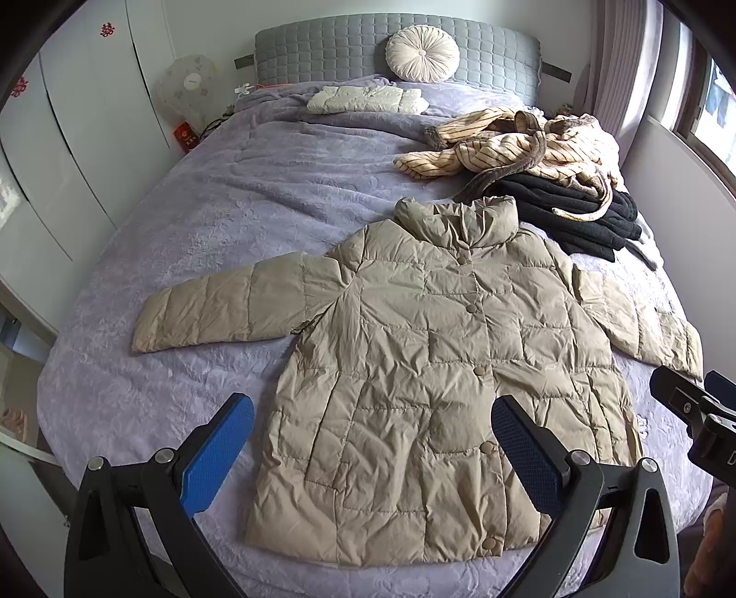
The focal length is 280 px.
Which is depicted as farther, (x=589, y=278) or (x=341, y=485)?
(x=589, y=278)

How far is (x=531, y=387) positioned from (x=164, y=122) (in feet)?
7.693

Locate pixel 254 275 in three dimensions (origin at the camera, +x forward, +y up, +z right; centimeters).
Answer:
(41.9, 5.8, -18.6)

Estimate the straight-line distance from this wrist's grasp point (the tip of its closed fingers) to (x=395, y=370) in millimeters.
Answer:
206

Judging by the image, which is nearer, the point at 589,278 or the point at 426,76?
the point at 589,278

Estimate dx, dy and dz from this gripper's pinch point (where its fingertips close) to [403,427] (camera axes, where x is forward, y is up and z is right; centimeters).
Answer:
(16.0, -9.2, 3.5)

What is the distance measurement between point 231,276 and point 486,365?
0.405m

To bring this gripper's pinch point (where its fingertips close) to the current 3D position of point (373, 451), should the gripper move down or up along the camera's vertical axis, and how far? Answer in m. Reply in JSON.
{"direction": "down", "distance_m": 0.108}

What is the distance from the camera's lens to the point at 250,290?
0.400 meters

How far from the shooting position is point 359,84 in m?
1.026

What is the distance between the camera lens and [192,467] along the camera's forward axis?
5.8 centimetres

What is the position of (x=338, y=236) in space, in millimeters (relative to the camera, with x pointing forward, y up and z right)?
(502, 139, -60)

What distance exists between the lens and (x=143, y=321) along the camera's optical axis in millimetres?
363

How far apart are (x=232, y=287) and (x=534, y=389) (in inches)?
17.90

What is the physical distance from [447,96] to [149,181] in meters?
1.924

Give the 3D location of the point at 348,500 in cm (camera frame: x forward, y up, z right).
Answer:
(22.9, -18.3, -2.2)

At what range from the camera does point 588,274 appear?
420 mm

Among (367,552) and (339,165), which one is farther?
(339,165)

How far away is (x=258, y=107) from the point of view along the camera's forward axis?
991 mm

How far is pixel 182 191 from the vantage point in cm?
69.3

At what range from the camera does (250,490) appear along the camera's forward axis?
261mm

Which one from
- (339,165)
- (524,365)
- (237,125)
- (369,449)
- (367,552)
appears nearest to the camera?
(367,552)

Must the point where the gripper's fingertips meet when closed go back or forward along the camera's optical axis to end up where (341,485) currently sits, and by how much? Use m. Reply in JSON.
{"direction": "forward", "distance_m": 0.108}

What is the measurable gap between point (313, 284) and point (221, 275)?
170 mm

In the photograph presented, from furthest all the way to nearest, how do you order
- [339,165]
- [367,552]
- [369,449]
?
1. [339,165]
2. [369,449]
3. [367,552]

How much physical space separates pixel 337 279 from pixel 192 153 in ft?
3.395

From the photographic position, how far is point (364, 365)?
0.338 metres
